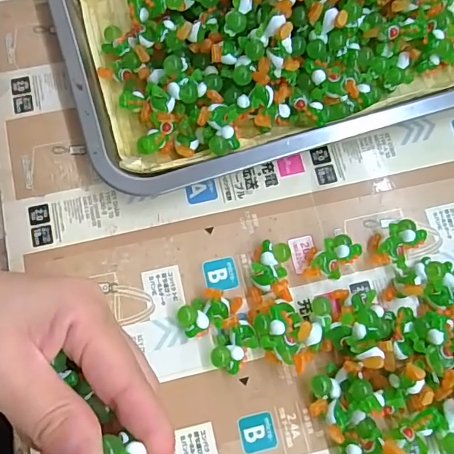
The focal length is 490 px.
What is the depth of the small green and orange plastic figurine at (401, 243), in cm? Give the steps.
Endpoints: (410, 219), (378, 263)
Real size ~ 3.4 cm
Apparent size = sqrt((410 - 378)**2 + (263 - 219)**2) = 54 px
Distance from the camera = focal length * real size / apparent size = 490 * 3.4 / 54 = 30.9 cm
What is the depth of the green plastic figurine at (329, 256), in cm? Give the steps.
Endpoints: (348, 235), (307, 277)
Real size ~ 3.7 cm
Apparent size = sqrt((348 - 307)**2 + (277 - 235)**2) = 59 px
Distance from the camera = focal length * real size / apparent size = 490 * 3.7 / 59 = 30.7 cm
